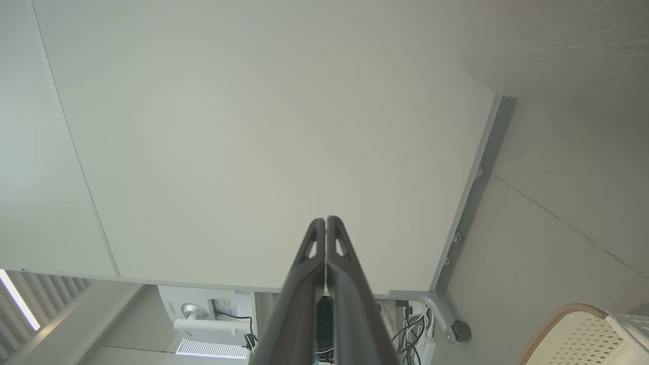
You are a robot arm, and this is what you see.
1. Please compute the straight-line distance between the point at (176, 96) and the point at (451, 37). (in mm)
Approx. 669 mm.
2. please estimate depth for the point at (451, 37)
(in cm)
Approx. 56.3 cm.
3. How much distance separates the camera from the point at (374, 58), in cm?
Approx. 59.1 cm.
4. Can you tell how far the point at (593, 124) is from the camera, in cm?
Approx. 42.1 cm.
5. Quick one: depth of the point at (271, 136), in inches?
Approx. 25.8 in.
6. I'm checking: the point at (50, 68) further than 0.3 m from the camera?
Yes.
